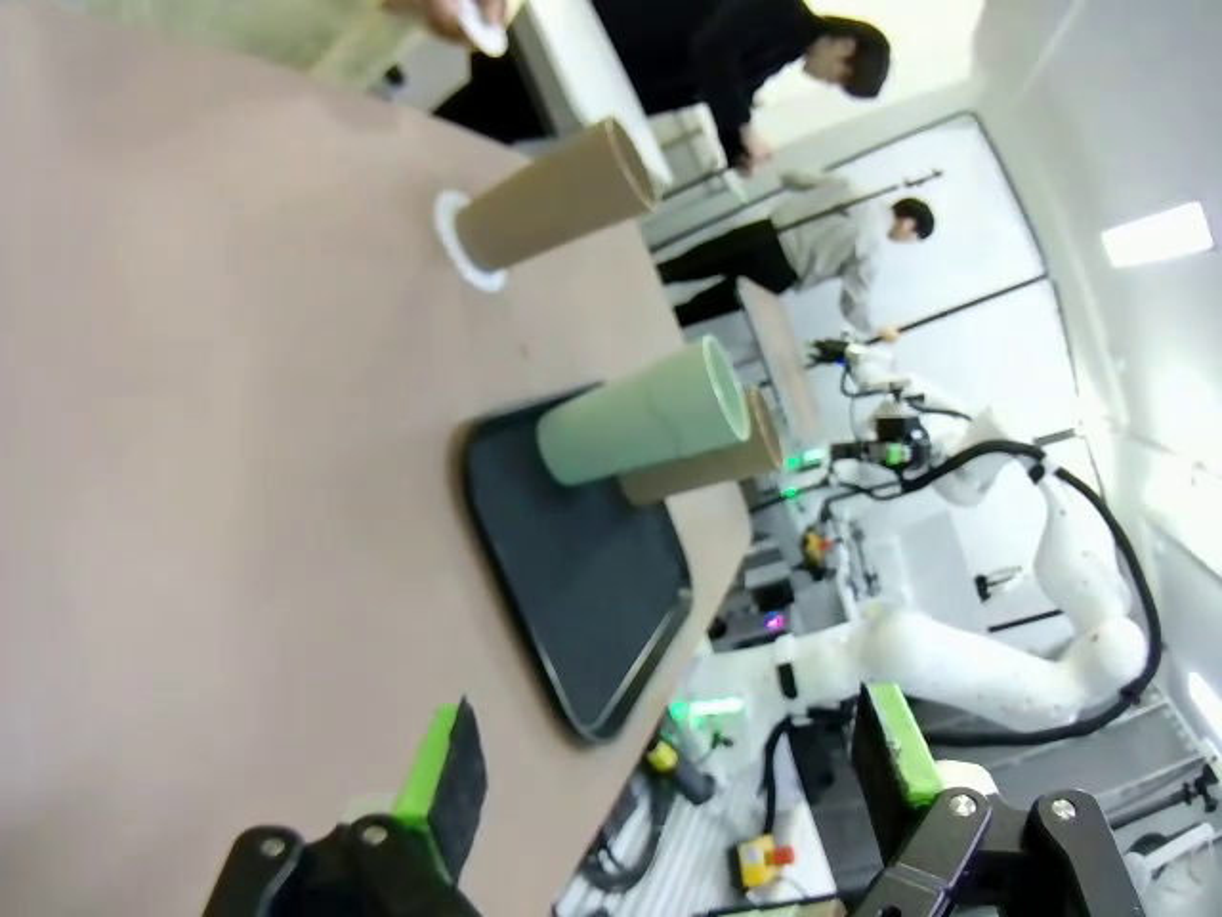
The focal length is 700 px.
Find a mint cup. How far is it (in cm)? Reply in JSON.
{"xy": [680, 409], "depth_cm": 51.4}
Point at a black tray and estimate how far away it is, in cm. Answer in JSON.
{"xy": [587, 564], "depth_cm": 58.4}
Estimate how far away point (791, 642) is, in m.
1.01
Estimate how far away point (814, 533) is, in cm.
244.1
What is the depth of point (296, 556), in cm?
31.9
